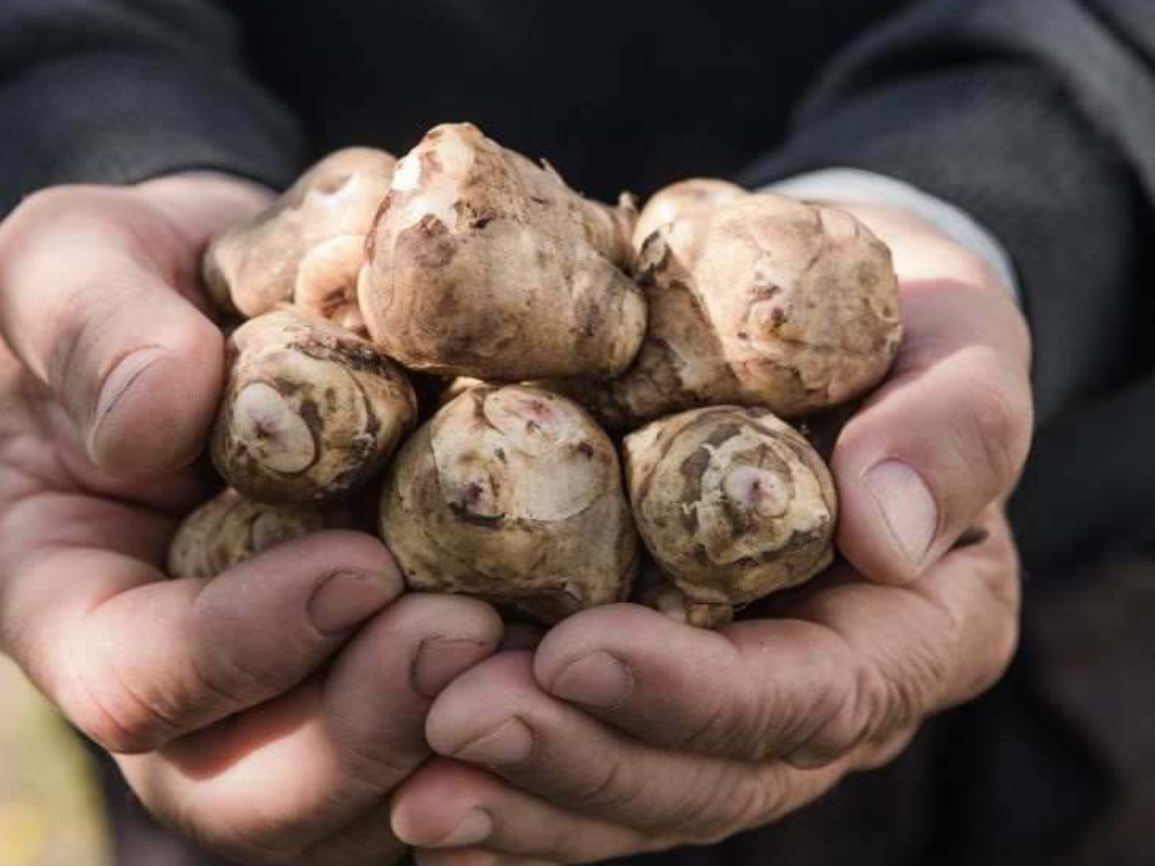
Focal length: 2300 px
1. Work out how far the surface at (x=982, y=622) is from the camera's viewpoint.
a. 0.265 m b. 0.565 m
b.
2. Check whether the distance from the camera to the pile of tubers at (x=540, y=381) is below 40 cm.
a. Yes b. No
b.
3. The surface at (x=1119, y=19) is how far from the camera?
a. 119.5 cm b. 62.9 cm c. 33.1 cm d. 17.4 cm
b.
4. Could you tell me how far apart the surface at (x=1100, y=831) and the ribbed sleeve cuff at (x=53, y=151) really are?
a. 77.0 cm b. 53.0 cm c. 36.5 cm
c.
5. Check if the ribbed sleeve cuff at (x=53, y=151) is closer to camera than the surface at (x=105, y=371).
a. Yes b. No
b.
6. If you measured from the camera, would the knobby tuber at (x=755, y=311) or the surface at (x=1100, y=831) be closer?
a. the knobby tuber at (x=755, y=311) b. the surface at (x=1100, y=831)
a.
